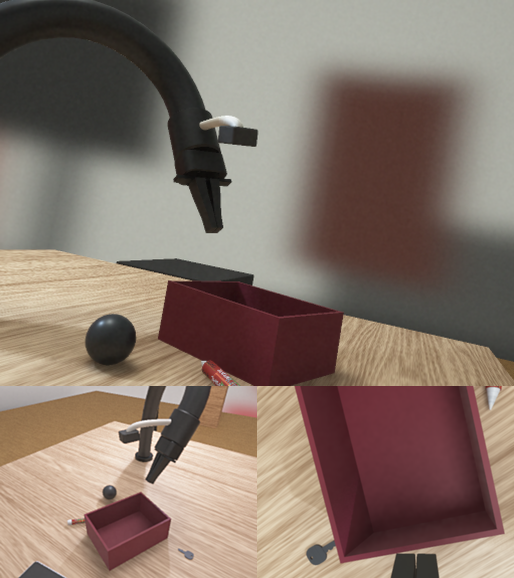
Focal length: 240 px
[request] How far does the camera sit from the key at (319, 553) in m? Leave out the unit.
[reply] 0.310
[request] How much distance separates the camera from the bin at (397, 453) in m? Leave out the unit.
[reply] 0.273
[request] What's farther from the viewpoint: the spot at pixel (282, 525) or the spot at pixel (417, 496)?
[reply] spot at pixel (282, 525)
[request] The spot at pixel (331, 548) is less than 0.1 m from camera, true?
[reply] no
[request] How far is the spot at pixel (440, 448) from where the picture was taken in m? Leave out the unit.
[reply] 0.259
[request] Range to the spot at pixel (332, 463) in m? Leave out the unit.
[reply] 0.236
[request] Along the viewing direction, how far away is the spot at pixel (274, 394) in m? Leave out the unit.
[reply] 0.314
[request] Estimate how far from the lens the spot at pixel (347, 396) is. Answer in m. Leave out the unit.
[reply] 0.285
